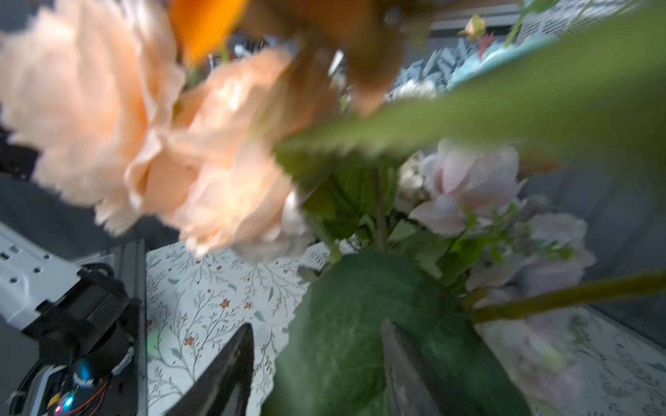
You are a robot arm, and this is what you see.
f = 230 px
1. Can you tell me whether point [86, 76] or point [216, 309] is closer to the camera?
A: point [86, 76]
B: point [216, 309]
A
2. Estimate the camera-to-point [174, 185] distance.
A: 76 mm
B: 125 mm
A
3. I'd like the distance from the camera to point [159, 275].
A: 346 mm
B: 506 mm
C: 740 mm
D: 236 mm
B
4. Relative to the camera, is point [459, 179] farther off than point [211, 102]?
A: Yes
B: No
A
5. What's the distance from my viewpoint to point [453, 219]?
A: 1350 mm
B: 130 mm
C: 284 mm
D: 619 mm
B
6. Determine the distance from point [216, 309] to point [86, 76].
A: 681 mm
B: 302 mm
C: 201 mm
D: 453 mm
D
